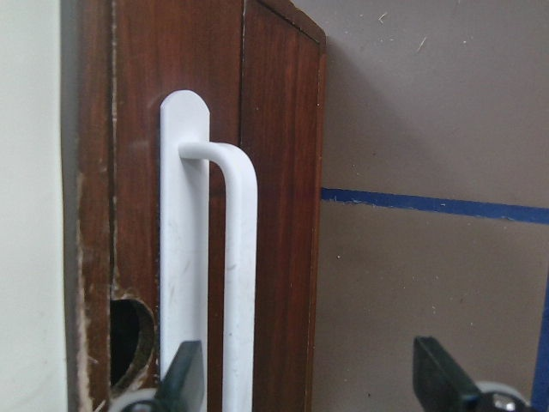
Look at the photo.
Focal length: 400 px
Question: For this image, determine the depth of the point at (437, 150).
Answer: Around 10.7 inches.

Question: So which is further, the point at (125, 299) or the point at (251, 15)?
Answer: The point at (251, 15).

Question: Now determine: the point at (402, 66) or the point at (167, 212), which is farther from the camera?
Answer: The point at (402, 66).

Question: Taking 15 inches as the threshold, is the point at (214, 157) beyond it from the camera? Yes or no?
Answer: No.

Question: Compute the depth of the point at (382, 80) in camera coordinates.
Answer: Around 11.3 inches.

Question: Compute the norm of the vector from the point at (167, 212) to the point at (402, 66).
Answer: Around 8.0 inches.

